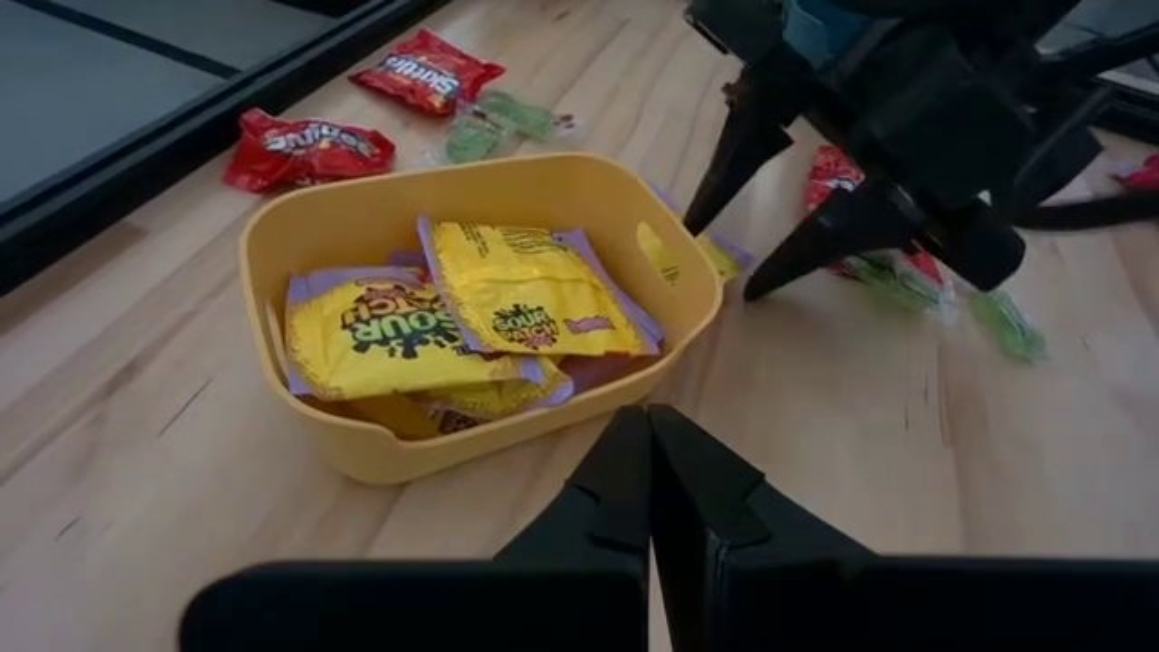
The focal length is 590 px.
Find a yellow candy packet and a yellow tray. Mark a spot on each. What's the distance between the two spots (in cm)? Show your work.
Yellow candy packet: pixel (536, 301), depth ≈ 21.4 cm
Yellow tray: pixel (335, 225), depth ≈ 21.8 cm
Difference in the image plane ≈ 8.1 cm
Depth difference = 21.8 − 21.4 = 0.4 cm
Distance = √(difference in the image plane² + depth difference²) = √(8.1² + 0.4²) = 8.1 cm
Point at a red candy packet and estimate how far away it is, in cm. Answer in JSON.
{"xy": [296, 153], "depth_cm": 29.3}
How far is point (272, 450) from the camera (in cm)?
20.6
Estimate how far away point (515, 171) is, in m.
0.24
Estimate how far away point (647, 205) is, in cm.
24.2
